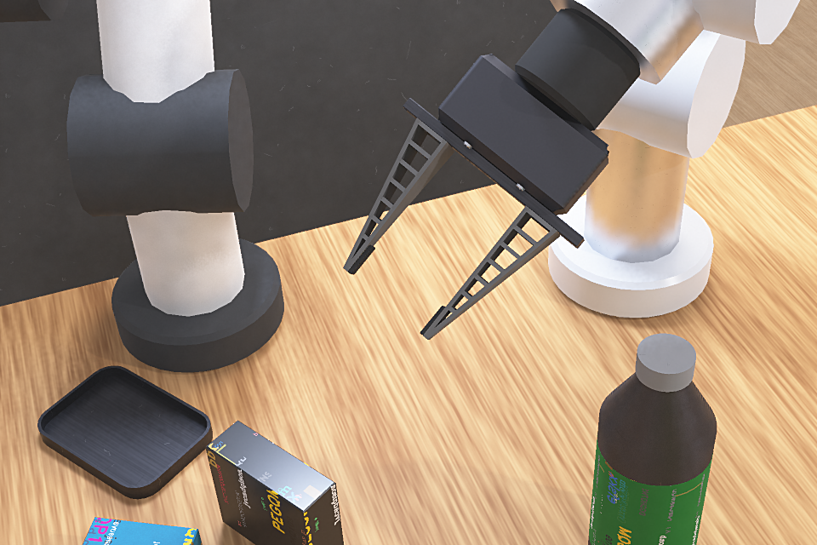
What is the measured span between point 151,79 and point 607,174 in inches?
12.53

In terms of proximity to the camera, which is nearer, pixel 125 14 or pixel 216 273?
pixel 125 14

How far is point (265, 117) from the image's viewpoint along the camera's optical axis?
1313 millimetres

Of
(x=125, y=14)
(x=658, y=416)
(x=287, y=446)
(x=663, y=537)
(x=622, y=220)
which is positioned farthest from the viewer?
(x=622, y=220)

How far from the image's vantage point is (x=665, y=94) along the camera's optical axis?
29.63 inches

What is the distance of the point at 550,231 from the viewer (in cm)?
57.3

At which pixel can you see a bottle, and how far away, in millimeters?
[653, 451], 615 millimeters

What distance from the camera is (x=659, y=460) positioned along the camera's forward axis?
615 mm

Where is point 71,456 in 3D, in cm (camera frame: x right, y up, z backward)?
(-22.5, -12.3, -78.6)

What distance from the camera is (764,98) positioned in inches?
110.54

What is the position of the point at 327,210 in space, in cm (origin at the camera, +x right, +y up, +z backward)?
(-9.8, 7.5, -142.2)

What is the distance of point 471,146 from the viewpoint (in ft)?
1.917

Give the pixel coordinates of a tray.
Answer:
(126, 431)

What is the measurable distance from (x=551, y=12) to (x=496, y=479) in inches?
29.27

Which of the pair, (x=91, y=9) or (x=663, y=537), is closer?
(x=663, y=537)

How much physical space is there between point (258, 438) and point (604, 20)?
32.0 centimetres

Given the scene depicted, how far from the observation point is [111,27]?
748 millimetres

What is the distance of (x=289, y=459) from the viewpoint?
68.8 centimetres

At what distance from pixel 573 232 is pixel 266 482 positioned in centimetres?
23.6
